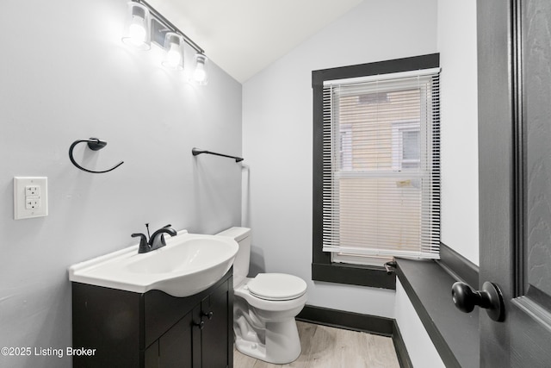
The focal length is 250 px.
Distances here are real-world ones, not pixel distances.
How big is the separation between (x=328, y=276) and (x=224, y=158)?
129 cm

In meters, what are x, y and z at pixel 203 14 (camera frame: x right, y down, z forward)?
(-0.44, -1.03, 1.50)

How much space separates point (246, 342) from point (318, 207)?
115 centimetres

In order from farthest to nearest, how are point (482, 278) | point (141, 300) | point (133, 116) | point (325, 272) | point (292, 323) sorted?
1. point (325, 272)
2. point (292, 323)
3. point (133, 116)
4. point (141, 300)
5. point (482, 278)

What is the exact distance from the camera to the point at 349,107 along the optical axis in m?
2.00

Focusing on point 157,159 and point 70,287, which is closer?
point 70,287

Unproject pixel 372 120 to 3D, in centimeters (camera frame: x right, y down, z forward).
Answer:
(76, -50, 194)

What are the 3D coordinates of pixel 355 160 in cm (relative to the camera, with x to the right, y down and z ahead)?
(65, -19, 198)

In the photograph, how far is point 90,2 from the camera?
40.2 inches

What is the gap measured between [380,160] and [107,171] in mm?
1764

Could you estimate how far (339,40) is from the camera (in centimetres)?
201

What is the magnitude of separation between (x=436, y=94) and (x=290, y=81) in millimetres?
1116

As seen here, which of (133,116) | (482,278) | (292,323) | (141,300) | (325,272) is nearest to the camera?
(482,278)

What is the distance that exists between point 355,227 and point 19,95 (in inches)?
78.6

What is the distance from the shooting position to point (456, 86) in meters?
1.43

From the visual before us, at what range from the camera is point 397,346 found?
5.67 ft

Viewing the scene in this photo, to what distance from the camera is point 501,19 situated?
0.46m

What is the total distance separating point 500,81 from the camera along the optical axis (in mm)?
459

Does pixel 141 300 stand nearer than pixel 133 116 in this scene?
Yes

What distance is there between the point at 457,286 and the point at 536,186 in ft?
0.77

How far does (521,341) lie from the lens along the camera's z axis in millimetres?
391

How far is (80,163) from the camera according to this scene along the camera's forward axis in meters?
0.99
